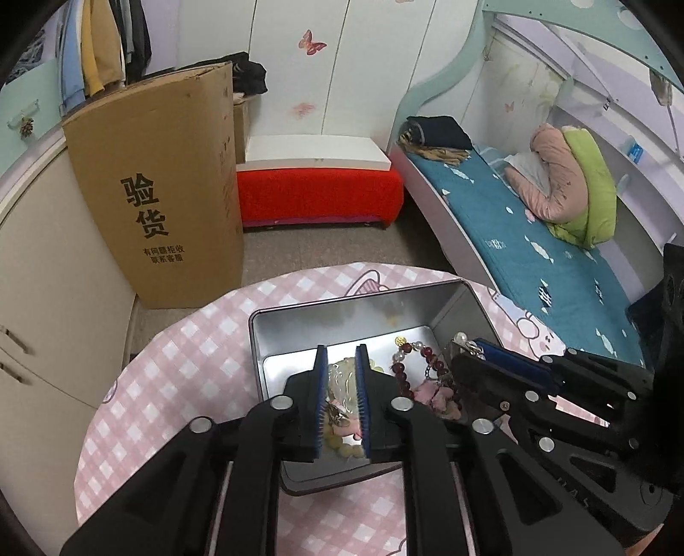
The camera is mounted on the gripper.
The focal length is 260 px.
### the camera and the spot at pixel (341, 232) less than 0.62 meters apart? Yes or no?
no

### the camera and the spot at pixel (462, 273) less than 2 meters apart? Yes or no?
yes

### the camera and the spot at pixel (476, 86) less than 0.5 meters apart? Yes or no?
no

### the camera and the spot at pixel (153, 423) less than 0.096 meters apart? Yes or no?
no

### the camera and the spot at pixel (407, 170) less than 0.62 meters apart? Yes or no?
no

